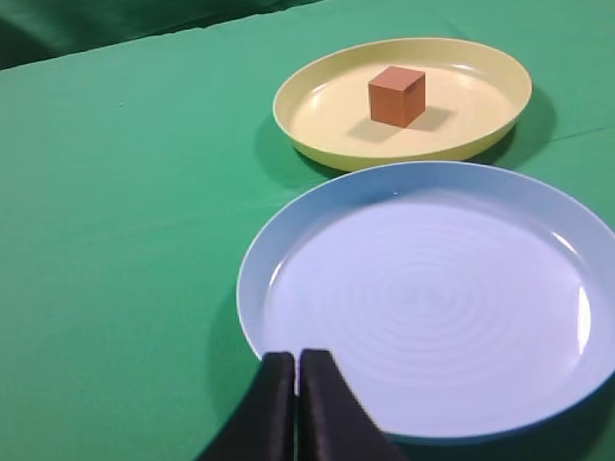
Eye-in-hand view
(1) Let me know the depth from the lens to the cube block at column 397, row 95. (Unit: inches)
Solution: About 17.4 inches.
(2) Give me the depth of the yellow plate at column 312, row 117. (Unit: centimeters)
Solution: About 48.9 centimeters.
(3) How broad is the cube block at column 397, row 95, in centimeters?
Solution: About 4.3 centimeters.
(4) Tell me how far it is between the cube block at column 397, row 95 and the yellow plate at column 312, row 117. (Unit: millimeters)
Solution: About 78 millimeters.
